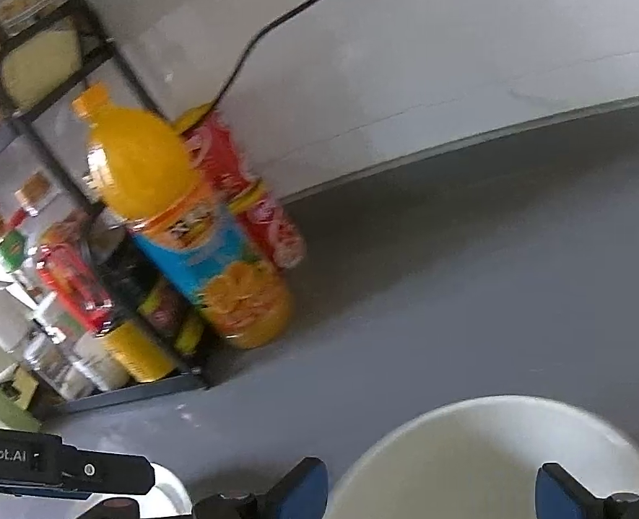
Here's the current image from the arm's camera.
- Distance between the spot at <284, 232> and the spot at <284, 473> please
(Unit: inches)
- ~10.8 inches
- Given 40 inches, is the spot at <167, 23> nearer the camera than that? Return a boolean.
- true
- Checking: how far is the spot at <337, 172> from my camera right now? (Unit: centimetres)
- ~59.1 centimetres
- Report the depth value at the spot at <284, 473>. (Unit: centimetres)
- ~39.2 centimetres
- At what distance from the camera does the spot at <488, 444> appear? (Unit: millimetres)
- ~232 millimetres
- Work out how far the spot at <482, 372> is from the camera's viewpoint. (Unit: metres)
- ~0.365 metres
